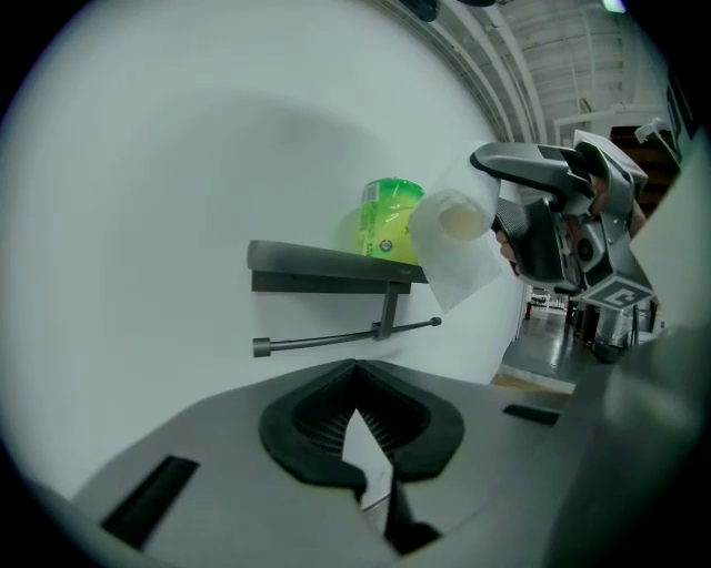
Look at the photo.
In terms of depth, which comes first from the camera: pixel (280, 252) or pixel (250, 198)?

Pixel (280, 252), I think.

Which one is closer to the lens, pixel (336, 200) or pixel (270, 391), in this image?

Pixel (270, 391) is the nearer one.

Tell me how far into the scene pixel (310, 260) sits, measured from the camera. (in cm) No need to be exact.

It's roughly 12cm from the lens.

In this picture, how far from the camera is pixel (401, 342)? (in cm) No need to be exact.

About 33cm.

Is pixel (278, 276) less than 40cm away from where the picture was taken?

Yes.

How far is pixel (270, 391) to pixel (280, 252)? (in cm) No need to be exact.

Just about 8cm.

